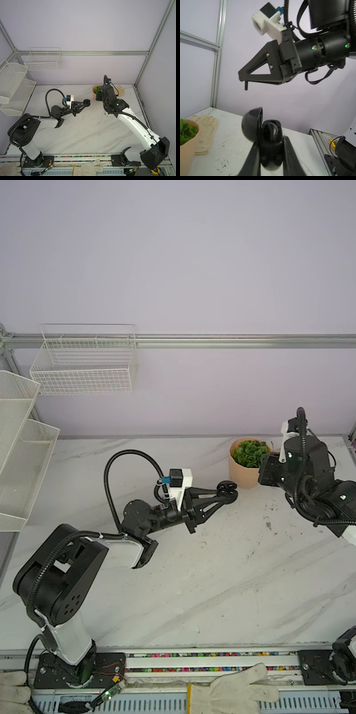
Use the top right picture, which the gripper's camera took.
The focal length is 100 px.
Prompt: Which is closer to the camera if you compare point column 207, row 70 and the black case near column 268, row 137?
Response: The black case near column 268, row 137

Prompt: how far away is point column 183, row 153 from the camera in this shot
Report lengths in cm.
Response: 25 cm

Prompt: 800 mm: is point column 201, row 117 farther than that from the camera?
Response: No

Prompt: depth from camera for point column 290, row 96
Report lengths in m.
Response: 0.67 m

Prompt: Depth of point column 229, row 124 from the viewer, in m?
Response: 0.57 m

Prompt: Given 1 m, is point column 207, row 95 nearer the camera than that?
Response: Yes

